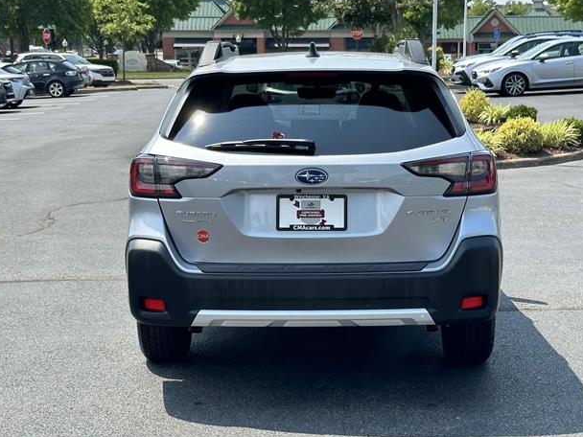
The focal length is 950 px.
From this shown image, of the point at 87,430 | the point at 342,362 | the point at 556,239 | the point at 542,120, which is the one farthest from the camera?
the point at 542,120

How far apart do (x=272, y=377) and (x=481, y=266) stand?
1.38 metres

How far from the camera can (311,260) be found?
4.53 m

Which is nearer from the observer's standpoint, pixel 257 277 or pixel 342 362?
pixel 257 277

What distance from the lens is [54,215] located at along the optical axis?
35.6 ft

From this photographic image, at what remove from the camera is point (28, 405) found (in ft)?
15.9

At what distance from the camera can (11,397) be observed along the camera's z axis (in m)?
4.97

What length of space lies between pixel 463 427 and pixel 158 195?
185 centimetres

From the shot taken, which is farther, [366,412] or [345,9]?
[345,9]

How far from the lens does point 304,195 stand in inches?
178

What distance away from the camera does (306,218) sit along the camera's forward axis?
178 inches

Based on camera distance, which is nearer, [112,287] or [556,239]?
[112,287]

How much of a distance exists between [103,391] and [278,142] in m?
1.66

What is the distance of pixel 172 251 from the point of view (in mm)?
4636

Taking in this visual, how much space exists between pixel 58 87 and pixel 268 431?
120ft

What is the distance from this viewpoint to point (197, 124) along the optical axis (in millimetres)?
4777

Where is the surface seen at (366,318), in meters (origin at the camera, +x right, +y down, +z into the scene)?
(0.36, 0.48, 4.51)

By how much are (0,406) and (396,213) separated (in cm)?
224

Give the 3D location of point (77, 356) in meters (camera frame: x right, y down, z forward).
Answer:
(-1.28, 0.82, 5.68)

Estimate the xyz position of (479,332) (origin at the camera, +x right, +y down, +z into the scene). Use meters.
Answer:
(1.02, 0.62, 5.14)

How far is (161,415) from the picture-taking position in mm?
4687

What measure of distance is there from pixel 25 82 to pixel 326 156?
31231 mm

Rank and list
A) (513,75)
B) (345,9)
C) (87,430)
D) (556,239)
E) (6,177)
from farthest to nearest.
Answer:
(345,9)
(513,75)
(6,177)
(556,239)
(87,430)
